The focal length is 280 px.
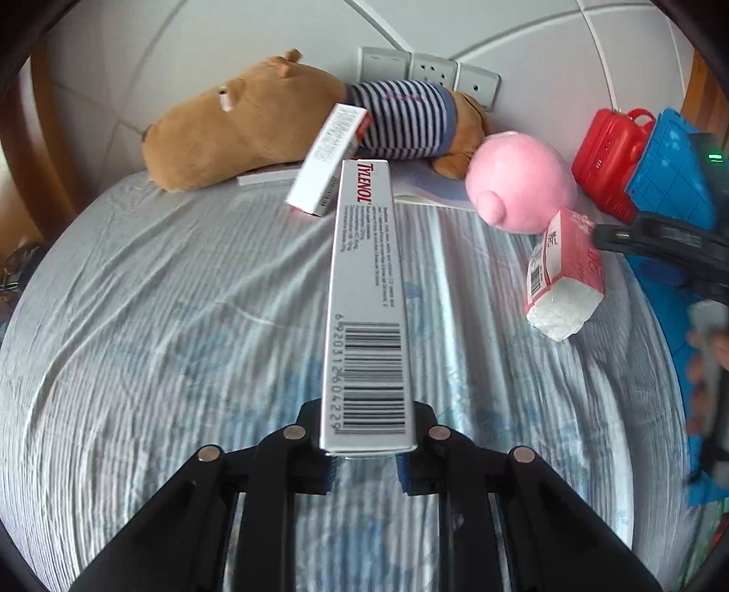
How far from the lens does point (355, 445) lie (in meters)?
0.065

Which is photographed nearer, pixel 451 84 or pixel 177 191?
pixel 177 191

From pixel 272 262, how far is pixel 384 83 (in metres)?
0.292

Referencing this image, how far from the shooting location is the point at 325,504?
0.151 m

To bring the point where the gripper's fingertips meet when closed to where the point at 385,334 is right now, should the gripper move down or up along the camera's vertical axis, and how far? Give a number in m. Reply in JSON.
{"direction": "up", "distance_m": 0.027}

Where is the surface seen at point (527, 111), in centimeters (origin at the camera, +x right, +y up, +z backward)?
(33.3, 39.9, -39.2)

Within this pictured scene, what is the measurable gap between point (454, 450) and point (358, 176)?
0.374 feet

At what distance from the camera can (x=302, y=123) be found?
26.5 cm

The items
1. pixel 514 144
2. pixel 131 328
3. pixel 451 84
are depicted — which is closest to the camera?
pixel 131 328

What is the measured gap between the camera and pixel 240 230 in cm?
28.3

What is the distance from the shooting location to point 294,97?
241 millimetres

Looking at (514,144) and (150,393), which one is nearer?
(150,393)

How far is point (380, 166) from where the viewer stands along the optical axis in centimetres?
12.3

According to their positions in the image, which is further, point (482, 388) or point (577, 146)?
point (577, 146)

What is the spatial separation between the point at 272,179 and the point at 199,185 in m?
0.103

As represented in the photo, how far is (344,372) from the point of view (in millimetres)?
74

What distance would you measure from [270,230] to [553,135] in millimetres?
619

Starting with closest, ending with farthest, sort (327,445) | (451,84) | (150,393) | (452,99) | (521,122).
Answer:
(327,445) → (150,393) → (452,99) → (451,84) → (521,122)

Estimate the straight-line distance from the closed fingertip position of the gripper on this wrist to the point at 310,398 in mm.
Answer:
79

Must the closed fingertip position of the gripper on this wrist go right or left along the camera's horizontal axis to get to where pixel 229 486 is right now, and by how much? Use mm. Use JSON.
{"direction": "left", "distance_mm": 39}

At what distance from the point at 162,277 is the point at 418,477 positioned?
0.979 feet

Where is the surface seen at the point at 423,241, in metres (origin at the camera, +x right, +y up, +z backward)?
(0.065, 0.072, -0.293)

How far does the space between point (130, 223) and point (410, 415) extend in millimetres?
441

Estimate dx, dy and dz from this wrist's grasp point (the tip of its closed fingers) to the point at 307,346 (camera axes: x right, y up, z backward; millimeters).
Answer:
(-44, 4, -85)

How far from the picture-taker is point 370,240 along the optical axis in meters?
0.097

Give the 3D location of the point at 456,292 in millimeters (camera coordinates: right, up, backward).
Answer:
(88, 14, -257)

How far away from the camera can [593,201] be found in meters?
0.431
